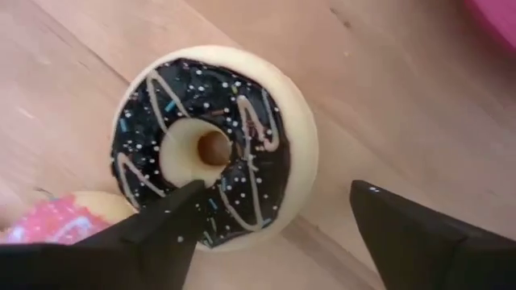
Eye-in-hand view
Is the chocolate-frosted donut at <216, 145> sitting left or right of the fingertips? Left
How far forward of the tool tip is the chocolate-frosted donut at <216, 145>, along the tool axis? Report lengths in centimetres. Approx. 1.2 centimetres
